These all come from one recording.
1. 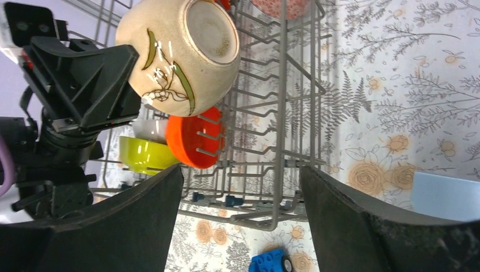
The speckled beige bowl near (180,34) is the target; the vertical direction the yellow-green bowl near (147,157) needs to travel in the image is up.
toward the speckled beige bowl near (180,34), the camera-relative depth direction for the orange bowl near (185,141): closer
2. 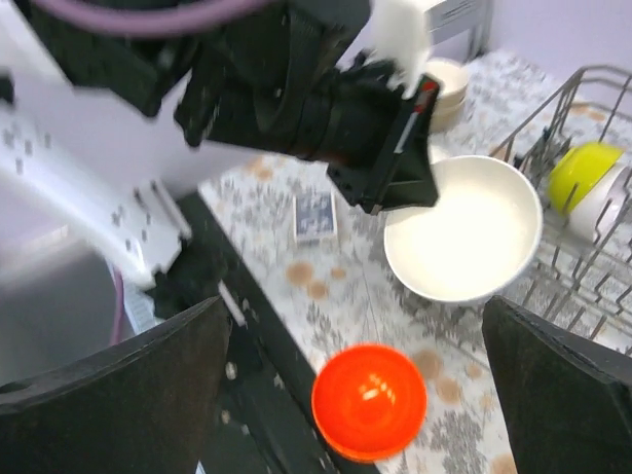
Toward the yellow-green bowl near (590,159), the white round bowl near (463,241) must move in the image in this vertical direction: up.
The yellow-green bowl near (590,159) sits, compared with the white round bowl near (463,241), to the right in the photo.
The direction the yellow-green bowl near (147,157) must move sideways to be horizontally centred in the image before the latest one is right.
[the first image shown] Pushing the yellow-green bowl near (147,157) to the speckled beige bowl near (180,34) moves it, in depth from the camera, closer
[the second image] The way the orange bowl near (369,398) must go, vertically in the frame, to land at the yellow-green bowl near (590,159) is up.
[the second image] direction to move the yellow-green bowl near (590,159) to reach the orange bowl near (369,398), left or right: left
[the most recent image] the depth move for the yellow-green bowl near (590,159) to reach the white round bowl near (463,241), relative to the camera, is closer
